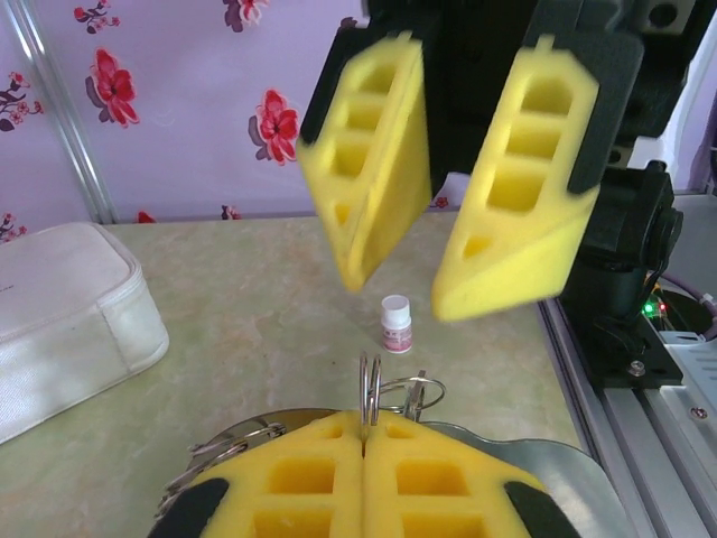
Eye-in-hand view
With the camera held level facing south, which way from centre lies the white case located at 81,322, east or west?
east
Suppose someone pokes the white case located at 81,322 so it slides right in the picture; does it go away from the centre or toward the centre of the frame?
toward the centre
